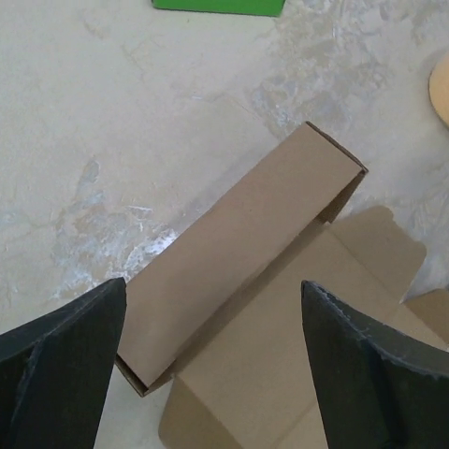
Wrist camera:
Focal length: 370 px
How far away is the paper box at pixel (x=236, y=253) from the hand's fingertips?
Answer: about 60 millimetres
